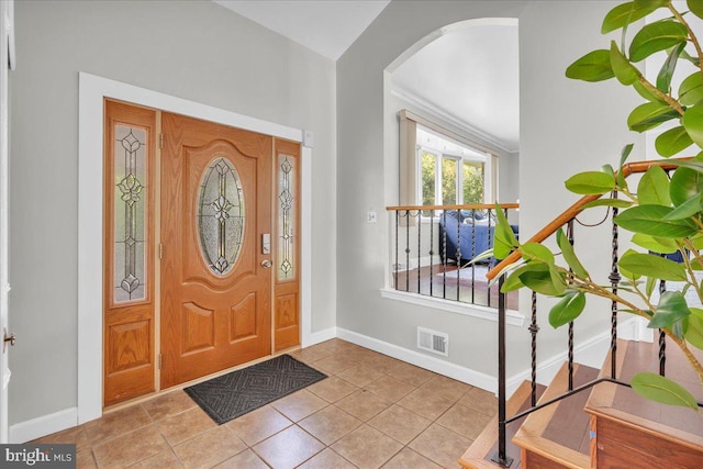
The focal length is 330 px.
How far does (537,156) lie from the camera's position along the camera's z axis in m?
2.27

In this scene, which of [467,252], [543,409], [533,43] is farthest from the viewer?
[467,252]

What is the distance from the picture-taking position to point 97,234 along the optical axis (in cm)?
211

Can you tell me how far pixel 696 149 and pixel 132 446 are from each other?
4.65m

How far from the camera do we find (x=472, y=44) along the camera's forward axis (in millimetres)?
3496

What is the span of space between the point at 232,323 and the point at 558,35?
3.22 m

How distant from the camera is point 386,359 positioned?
10.1 ft

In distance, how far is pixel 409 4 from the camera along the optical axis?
2967mm

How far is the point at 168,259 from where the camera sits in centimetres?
245

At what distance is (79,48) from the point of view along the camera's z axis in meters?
2.07

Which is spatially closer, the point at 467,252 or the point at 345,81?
the point at 345,81

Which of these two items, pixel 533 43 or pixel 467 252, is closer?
pixel 533 43

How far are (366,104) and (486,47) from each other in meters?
1.48

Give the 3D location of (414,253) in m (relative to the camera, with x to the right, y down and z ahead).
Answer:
(1.01, 0.30, 5.33)

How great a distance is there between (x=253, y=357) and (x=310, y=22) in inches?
121

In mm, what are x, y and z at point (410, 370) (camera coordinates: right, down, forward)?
(502, 1165, 2850)

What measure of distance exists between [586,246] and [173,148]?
298 cm

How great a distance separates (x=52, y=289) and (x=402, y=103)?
4.32 m

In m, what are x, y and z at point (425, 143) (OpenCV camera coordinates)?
(1.26, -1.55, 5.65)

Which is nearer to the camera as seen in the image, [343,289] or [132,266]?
[132,266]

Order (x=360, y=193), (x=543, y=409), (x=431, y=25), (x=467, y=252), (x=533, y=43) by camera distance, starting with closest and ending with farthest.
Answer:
(x=543, y=409)
(x=533, y=43)
(x=431, y=25)
(x=360, y=193)
(x=467, y=252)

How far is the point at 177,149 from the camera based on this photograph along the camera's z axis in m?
2.48

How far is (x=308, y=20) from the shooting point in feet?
9.94
